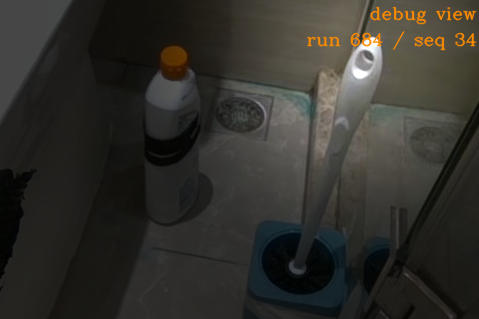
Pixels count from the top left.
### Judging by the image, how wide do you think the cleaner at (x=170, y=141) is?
7.3cm

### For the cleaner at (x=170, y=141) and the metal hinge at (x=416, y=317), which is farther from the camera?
the cleaner

